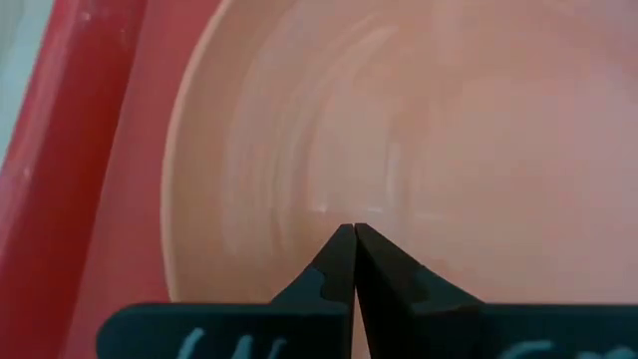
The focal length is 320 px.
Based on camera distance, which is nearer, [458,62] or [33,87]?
[33,87]

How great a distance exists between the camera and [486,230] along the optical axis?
12.2cm

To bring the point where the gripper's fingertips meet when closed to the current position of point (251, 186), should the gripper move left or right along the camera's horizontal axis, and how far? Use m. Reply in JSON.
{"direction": "left", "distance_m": 0.035}

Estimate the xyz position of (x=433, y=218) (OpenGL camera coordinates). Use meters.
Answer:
(0.043, -0.014, -0.121)

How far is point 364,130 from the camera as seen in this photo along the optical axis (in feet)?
0.41

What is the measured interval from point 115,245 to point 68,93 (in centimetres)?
5.5

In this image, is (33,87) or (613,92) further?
(613,92)

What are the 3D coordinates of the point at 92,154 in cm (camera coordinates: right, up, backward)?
(-8.2, 1.0, -11.5)

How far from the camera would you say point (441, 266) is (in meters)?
0.12

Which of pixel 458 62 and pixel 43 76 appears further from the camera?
pixel 458 62

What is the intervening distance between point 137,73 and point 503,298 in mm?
166

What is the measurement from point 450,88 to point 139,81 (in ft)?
0.41

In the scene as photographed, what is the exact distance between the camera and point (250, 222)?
11.5 centimetres

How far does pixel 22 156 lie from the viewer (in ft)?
0.32

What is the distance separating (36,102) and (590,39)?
0.21 metres

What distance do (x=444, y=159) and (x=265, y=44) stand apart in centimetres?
8.1

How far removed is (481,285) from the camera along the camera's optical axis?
0.12m

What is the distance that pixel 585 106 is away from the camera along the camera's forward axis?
13.3 centimetres

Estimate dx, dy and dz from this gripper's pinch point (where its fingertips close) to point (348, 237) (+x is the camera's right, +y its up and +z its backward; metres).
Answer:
(-0.002, 0.002, 0.017)

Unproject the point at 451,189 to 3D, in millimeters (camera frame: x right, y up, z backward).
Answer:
(51, -3, -124)

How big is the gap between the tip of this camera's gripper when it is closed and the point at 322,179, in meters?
0.02

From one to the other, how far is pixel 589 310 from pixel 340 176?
9.0cm

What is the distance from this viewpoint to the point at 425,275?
0.07m

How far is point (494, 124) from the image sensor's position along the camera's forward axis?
0.424 ft

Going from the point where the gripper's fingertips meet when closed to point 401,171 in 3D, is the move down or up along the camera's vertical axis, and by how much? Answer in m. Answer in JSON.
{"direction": "up", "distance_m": 0.022}
